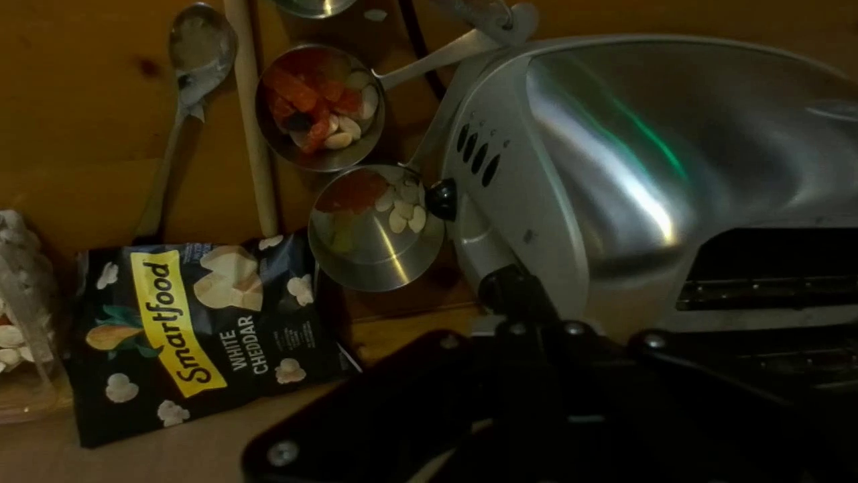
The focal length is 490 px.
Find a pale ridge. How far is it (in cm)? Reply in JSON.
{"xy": [484, 244], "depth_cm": 25.6}
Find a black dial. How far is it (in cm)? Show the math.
Location: (441, 200)
Edges: (441, 180), (441, 219)
Size in the image = 219 − 180 = 39 px
Real size ≈ 2.1 cm
Depth = focal length × real size / size in the image = 490 × 2.1 / 39 = 26.4 cm
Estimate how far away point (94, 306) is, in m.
0.308
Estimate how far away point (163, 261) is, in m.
0.313
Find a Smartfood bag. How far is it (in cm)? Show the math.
Location: (194, 335)
Edges: (65, 356), (317, 286)
Size in the image = √((317 − 65)² + (356 − 286)²) = 262 px
Real size ≈ 16.1 cm
Depth = focal length × real size / size in the image = 490 × 16.1 / 262 = 30.1 cm
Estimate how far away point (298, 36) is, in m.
0.276
